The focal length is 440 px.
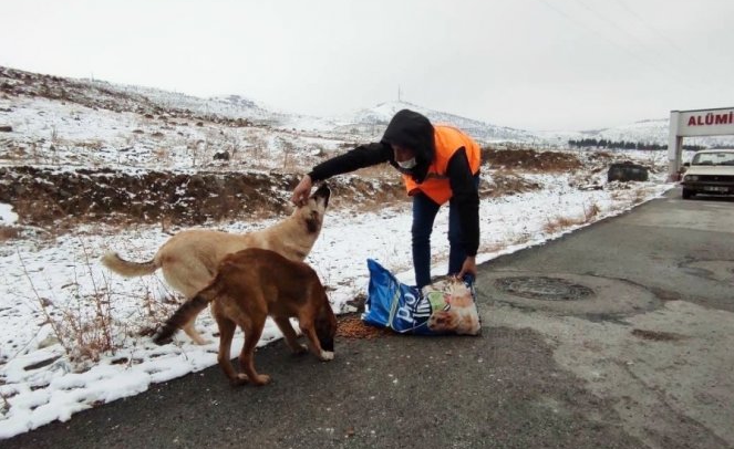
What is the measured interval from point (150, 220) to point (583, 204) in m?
15.5

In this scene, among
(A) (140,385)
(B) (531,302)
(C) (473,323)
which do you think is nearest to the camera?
(A) (140,385)

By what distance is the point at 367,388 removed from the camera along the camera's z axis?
3003 mm

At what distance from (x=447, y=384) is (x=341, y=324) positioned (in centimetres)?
139

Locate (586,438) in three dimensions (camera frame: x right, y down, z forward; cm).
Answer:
(121, 118, 248)

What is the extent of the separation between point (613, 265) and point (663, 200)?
1277 centimetres

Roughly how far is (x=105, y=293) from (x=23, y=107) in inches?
702

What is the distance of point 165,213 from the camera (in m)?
11.1

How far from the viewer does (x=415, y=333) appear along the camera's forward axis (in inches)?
152

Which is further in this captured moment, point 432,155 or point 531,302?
point 531,302

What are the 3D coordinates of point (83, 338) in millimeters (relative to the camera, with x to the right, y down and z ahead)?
(-2423, 978, 3692)

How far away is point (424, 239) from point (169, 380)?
8.55ft

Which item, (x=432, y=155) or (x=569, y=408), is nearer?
(x=569, y=408)

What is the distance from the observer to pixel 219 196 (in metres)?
12.4

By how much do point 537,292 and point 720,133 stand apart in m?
31.7

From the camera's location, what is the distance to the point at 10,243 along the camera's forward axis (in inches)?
317

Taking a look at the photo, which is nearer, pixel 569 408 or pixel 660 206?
pixel 569 408

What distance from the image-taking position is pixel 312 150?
79.7 feet

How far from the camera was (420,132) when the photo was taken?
11.3 ft

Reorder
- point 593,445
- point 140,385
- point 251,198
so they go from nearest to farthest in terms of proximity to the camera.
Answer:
point 593,445
point 140,385
point 251,198

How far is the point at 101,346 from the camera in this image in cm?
354

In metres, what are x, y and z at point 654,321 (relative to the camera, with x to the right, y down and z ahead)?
(2.77, 0.93, 4.32)

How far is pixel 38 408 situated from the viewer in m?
2.69
